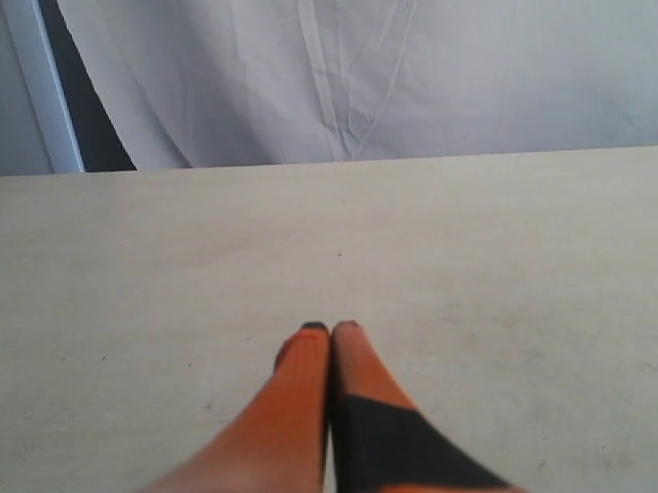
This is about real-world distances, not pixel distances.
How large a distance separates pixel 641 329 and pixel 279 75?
58.2 centimetres

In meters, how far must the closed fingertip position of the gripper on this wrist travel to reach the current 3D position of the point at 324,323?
0.289

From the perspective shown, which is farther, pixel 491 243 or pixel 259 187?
pixel 259 187

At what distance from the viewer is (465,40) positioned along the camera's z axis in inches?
30.25

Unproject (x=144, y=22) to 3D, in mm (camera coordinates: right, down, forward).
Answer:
(-266, -293, 742)

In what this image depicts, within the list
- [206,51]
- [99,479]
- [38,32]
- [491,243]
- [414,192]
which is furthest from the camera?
[38,32]

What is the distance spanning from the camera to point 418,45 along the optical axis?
767mm

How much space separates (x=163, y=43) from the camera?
2.479 feet

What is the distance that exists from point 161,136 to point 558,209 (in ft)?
2.013

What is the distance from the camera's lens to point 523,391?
340 mm

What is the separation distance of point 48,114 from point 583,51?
3.234ft

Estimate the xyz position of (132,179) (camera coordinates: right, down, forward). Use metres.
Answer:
(-0.254, -0.057, 0.661)

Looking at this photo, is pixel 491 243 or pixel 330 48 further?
pixel 330 48

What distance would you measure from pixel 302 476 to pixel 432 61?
78.7 centimetres

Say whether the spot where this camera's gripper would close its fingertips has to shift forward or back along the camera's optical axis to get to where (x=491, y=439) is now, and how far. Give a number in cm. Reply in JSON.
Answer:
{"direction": "forward", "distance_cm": 18.9}

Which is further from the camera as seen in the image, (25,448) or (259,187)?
(259,187)

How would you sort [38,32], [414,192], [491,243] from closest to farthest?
1. [491,243]
2. [414,192]
3. [38,32]

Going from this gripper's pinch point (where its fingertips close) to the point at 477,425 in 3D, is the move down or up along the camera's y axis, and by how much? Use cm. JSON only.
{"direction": "down", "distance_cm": 9.4}

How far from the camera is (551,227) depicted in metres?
0.526

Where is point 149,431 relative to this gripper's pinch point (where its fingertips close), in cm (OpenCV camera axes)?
(-11.3, 9.9, 20.0)

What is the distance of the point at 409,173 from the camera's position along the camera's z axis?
25.91 inches

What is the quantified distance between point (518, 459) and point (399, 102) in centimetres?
60.7

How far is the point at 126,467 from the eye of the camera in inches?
11.74

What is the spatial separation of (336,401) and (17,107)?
1154 millimetres

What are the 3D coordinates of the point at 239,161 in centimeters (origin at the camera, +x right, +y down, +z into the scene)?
(-14.8, -10.3, 84.6)

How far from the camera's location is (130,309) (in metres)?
0.427

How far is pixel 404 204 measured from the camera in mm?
579
